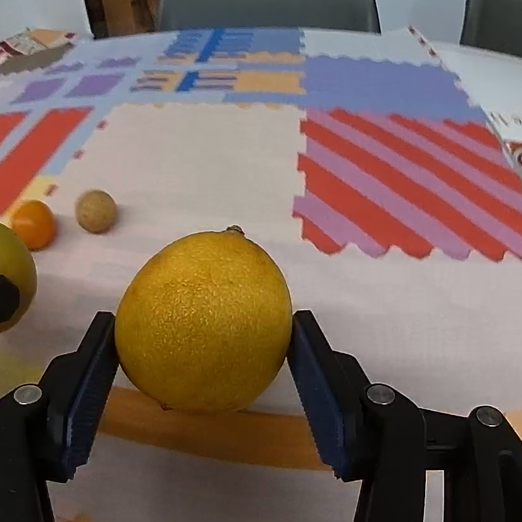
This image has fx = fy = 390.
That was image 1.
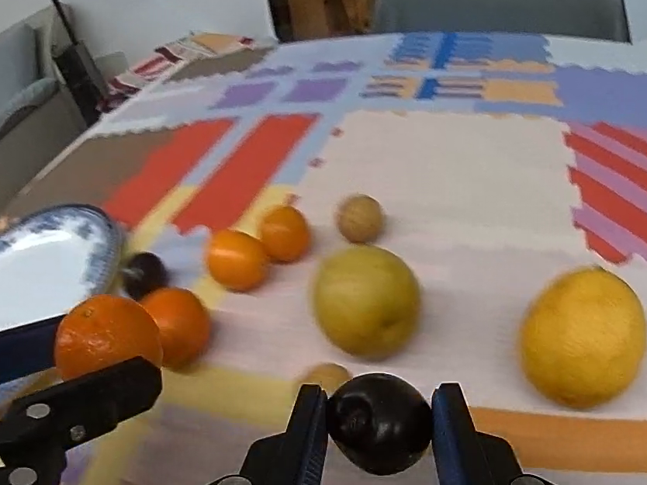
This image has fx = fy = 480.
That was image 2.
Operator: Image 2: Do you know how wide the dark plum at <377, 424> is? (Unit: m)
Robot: approximately 0.025 metres
